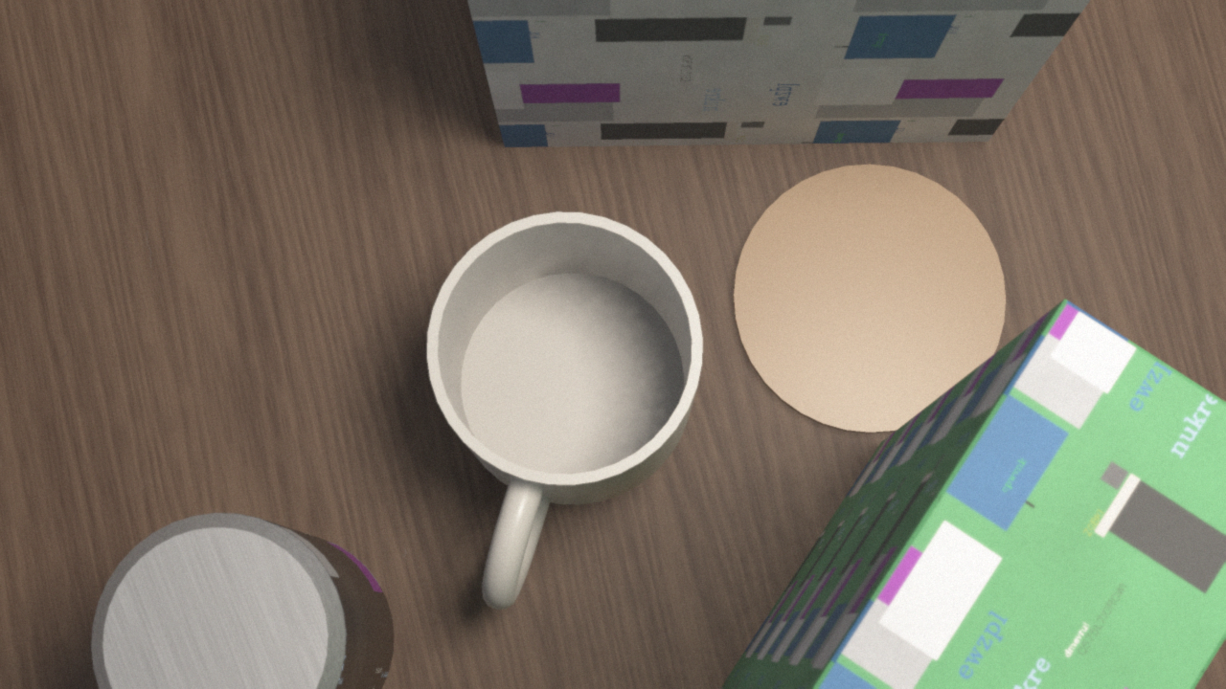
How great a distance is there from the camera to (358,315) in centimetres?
67.4

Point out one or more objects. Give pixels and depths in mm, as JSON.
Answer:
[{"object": "coaster", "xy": [867, 296], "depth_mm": 670}]

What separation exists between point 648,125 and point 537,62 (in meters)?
0.080

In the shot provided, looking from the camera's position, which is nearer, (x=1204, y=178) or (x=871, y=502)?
(x=871, y=502)

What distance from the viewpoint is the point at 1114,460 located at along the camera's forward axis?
0.380m

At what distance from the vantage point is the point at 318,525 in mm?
665

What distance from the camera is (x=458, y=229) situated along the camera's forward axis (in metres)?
0.678

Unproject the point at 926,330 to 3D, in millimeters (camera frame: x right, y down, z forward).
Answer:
(100, -4, 668)

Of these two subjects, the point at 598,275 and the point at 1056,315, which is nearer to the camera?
the point at 1056,315

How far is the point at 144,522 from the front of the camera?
665mm

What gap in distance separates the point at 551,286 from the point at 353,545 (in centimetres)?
10.4

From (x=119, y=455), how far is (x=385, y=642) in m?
0.111

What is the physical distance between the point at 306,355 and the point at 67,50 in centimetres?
12.9

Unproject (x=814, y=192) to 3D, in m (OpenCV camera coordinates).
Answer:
(0.065, -0.049, 0.674)

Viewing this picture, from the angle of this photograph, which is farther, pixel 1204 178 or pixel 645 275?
pixel 1204 178

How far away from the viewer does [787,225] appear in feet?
2.208

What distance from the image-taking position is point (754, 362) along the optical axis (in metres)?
0.667

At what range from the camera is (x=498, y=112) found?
635mm
